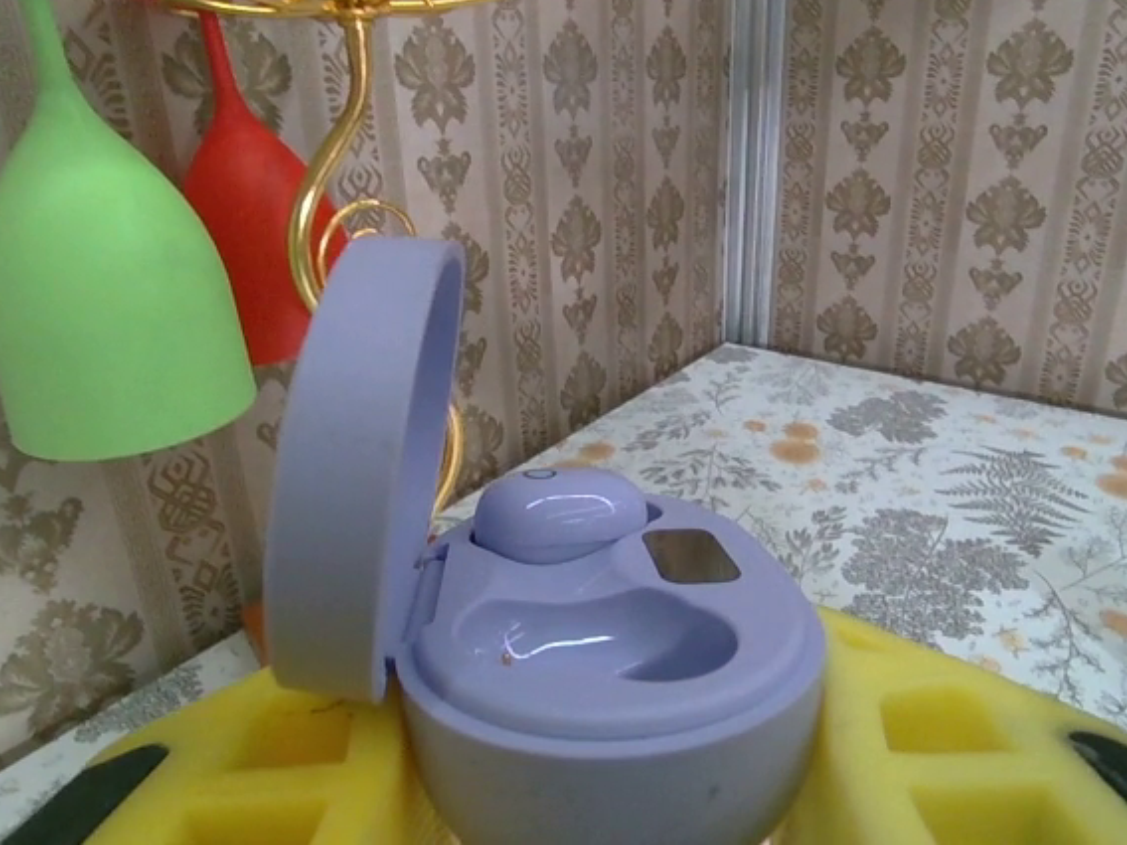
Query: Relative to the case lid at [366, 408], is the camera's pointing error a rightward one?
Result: yes
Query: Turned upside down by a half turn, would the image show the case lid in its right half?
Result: yes
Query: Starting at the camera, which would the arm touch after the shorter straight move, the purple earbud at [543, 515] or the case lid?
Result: the case lid
